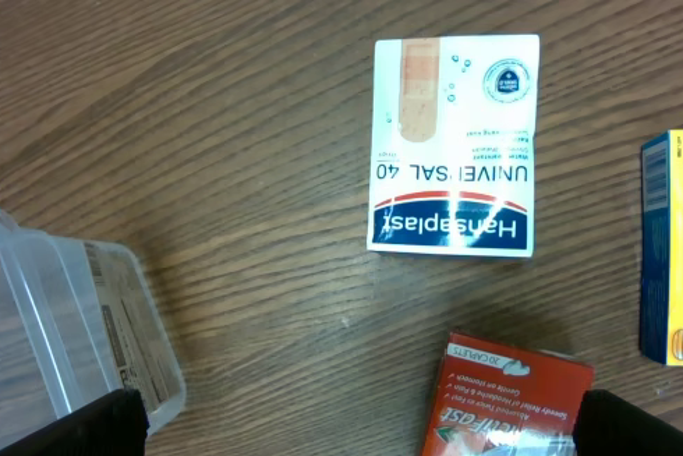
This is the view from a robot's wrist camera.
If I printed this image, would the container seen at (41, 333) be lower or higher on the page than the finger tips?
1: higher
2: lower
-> 1: higher
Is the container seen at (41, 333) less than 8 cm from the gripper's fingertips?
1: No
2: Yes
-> 1: No
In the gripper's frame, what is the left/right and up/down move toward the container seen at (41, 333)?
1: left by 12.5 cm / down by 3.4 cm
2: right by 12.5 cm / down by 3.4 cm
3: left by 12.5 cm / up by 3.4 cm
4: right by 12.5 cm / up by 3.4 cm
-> 1: left by 12.5 cm / down by 3.4 cm
